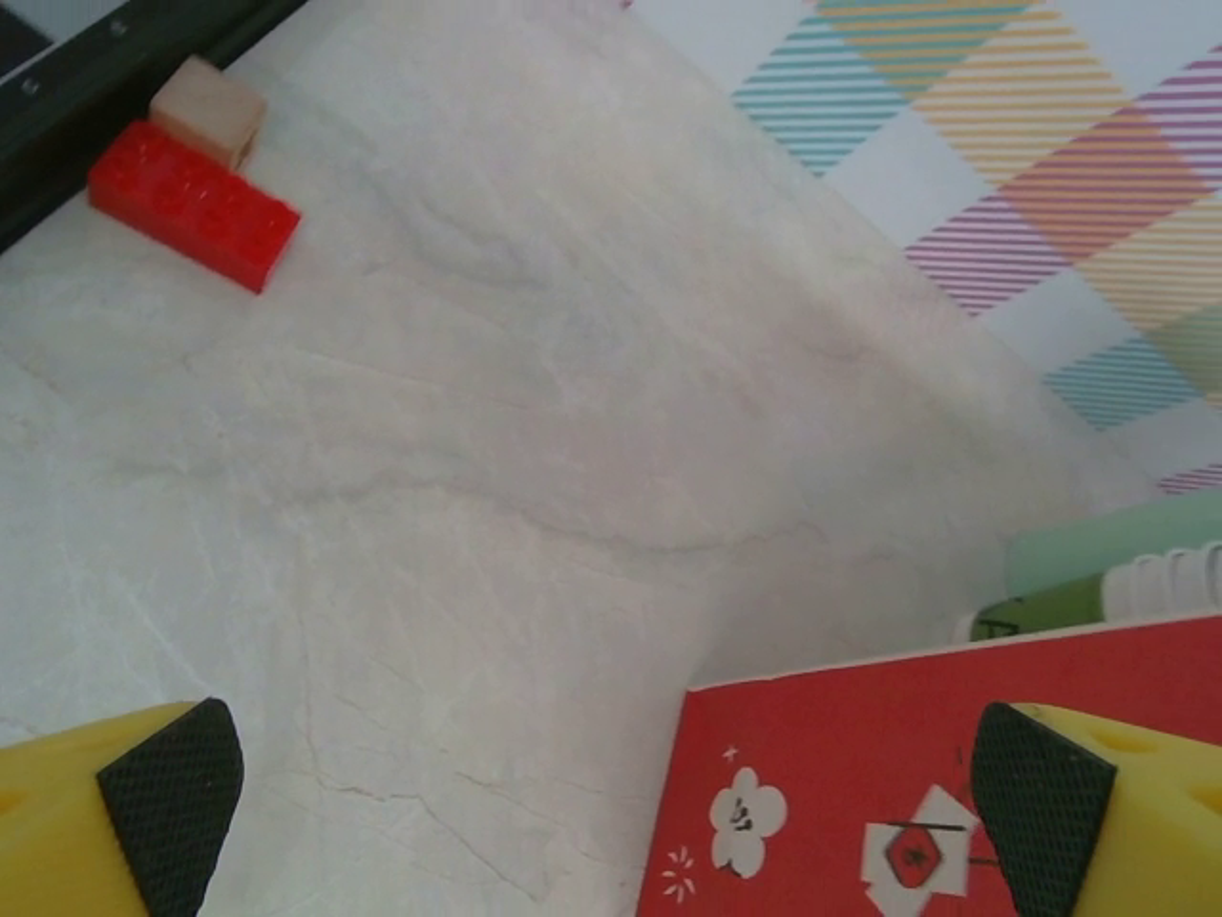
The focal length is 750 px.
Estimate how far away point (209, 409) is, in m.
0.269
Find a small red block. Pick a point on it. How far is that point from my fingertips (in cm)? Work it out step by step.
Where the fingertips would meet: pixel (606, 744), depth ≈ 9.3 cm
Small red block: pixel (159, 186), depth ≈ 26.5 cm
Forward = object depth - fingertip depth = 26.5 - 9.3 = 17.2 cm
Right of the fingertips ≈ -15.8 cm
Down from the fingertips ≈ -13.3 cm
Straight-line distance = sqrt(forward^2 + right^2 + down^2) = sqrt(17.2^2 + (-15.8)^2 + (-13.3)^2) = 26.9 cm
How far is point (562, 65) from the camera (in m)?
0.431
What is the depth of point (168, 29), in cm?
26.6
